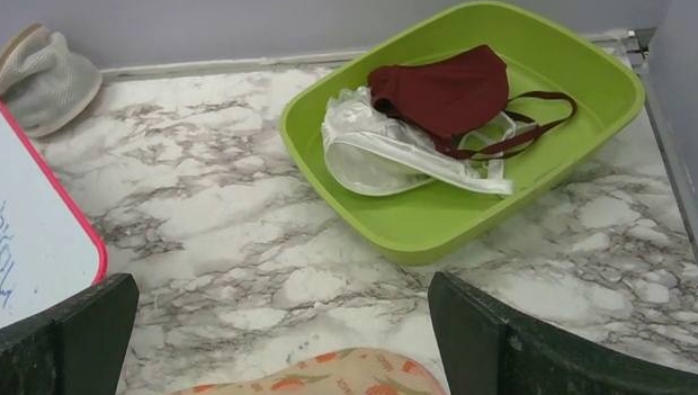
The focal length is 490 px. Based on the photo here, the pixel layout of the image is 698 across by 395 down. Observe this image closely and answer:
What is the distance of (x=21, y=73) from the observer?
679 mm

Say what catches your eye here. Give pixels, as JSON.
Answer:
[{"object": "clear glossy wrapper", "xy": [385, 150]}]

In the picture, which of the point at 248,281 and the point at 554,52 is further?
the point at 554,52

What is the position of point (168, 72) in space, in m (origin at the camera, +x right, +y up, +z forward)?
(-0.306, 0.211, 0.807)

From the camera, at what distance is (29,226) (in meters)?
0.451

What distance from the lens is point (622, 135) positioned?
61.0 centimetres

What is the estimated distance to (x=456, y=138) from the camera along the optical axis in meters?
0.576

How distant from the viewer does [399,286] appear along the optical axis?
20.80 inches

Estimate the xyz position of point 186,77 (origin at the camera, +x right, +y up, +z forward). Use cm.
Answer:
(-26.9, 19.8, 79.0)

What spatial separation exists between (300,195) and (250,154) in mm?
106

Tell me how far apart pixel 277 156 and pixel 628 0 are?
1.687ft

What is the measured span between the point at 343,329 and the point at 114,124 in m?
0.506

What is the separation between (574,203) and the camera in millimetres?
563

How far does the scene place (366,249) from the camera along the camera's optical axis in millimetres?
560

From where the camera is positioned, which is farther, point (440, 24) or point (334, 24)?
point (334, 24)

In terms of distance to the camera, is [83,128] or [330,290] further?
[83,128]

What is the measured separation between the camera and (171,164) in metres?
0.679

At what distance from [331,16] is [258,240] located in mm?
365
